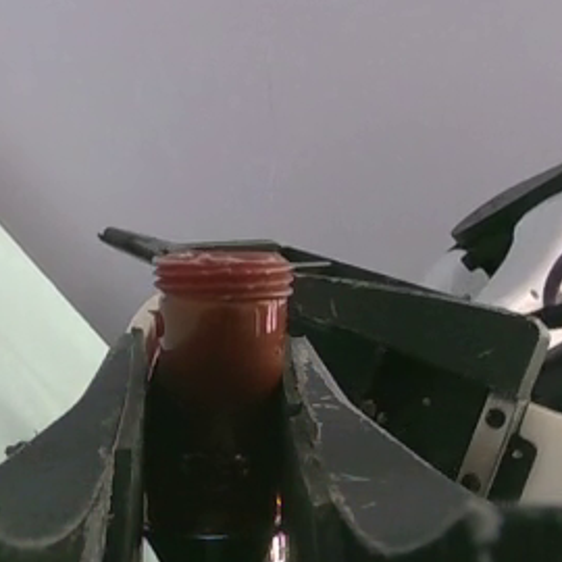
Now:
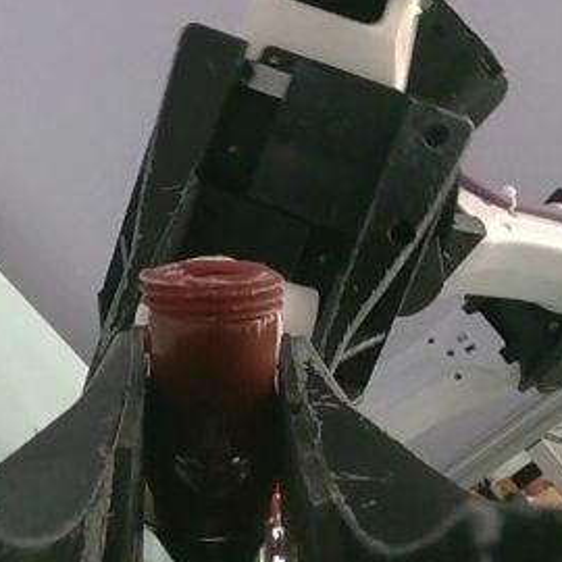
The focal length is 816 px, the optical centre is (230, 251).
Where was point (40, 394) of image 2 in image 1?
[37, 348]
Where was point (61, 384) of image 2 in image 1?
[57, 337]
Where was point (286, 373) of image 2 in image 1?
on the gripper
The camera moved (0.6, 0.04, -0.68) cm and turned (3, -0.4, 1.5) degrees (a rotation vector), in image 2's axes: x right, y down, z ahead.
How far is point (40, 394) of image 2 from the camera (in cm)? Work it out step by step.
Match in image 1: (37, 348)
Lens distortion: small
Without the rotation = (37, 348) rotated by (-3, 0.4, -1.5) degrees = (45, 396)
Disparity in x = 45 - 40 = 5 px, too small to triangulate
Depth ≈ 72.1 cm
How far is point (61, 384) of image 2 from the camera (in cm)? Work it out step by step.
Match in image 1: (57, 337)
Lens distortion: small
Without the rotation = (57, 337) rotated by (-3, 0.4, -1.5) degrees = (65, 385)
Disparity in x = 65 - 61 = 4 px, too small to triangulate
Depth ≈ 76.8 cm
